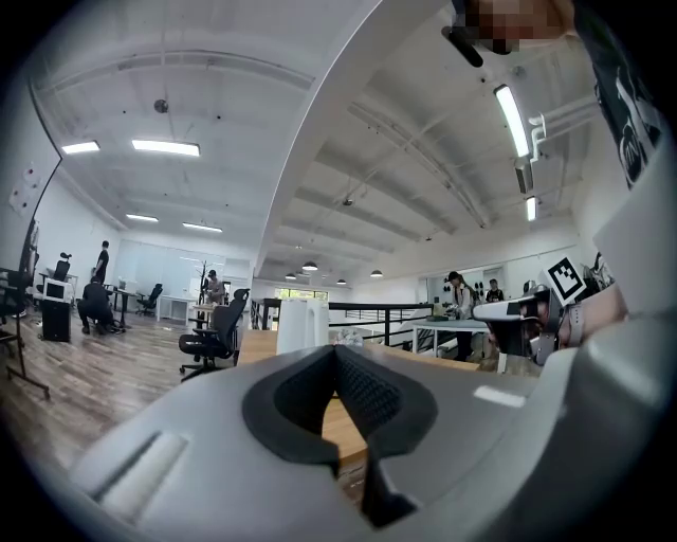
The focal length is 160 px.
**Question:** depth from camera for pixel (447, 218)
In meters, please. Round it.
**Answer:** 4.6 meters

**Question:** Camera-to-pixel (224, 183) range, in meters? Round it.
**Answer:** 3.3 meters

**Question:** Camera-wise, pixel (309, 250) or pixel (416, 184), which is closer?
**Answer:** pixel (416, 184)

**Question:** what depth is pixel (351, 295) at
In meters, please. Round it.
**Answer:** 6.8 meters

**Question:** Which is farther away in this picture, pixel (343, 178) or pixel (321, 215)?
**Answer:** pixel (321, 215)

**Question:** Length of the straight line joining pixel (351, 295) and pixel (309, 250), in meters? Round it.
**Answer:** 2.7 meters

